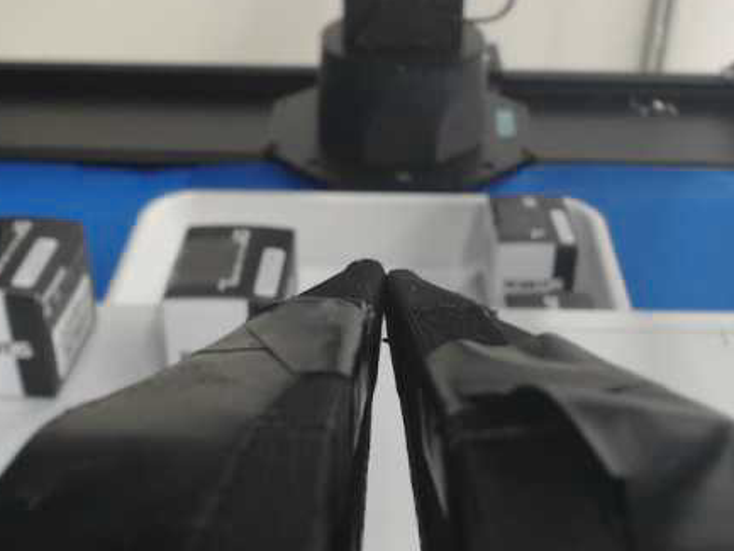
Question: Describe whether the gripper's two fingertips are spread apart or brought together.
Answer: The two fingertips are brought together, nearly touching.

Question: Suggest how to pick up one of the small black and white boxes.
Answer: Grip opposite sides gently, without crushing it.

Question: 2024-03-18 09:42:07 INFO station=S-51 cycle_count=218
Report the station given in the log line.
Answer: The station in the log line is S-51.

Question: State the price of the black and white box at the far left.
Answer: Can't tell from the photo.

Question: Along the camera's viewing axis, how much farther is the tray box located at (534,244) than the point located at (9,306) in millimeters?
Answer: 167 mm

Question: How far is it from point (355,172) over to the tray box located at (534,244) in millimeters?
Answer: 181 mm

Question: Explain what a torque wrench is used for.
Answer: A torque wrench is used to tighten a bolt or nut to a set torque.

